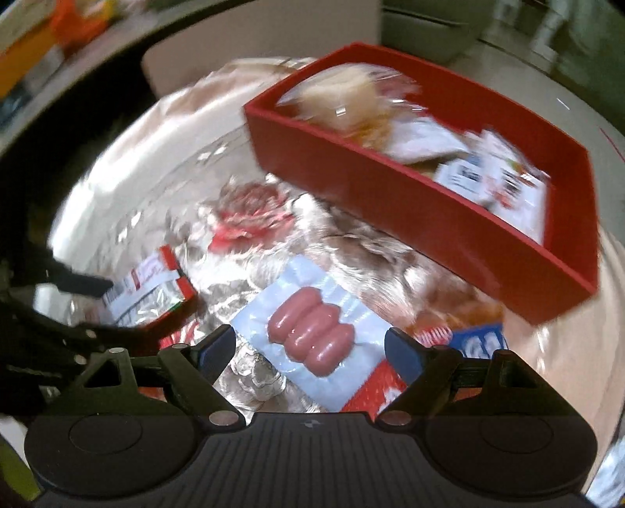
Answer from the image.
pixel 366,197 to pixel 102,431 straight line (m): 0.193
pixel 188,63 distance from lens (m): 0.303
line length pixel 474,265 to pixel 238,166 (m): 0.219
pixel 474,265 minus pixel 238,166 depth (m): -0.083
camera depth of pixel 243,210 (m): 0.236
